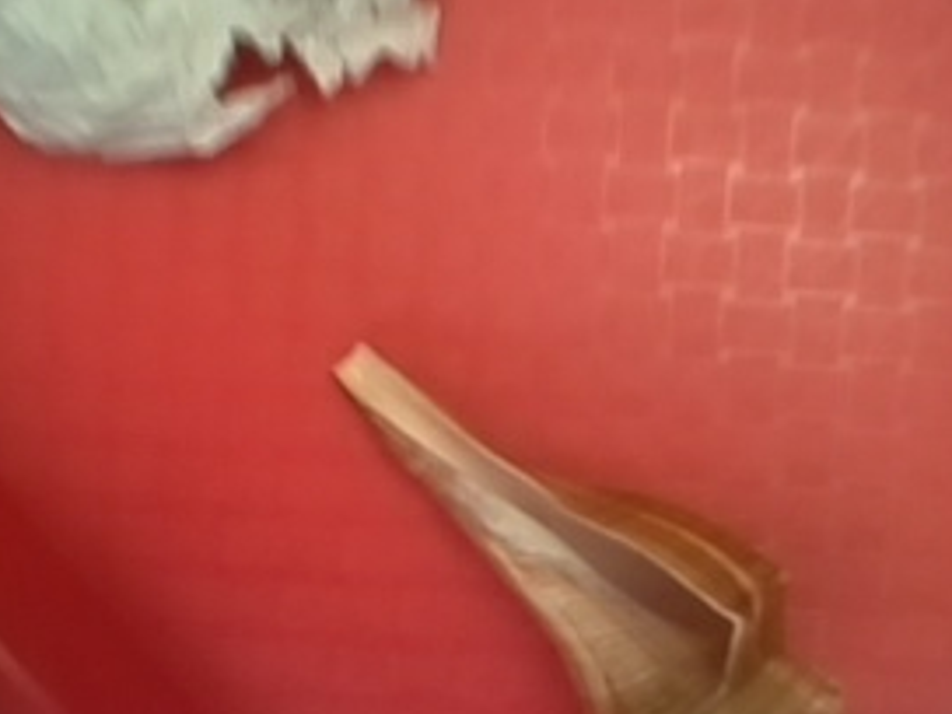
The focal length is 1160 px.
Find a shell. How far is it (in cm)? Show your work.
Location: (614, 617)
Edges: (553, 643), (710, 532)
Span in pixels = √((710 - 553)² + (643 - 532)²) = 192 px
Physical span ≈ 2.4 cm
Depth = focal length · physical span / span in pixels = 1160 · 2.4 / 192 = 14.5 cm
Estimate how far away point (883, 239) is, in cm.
16.1
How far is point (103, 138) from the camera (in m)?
0.144
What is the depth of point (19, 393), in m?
0.156
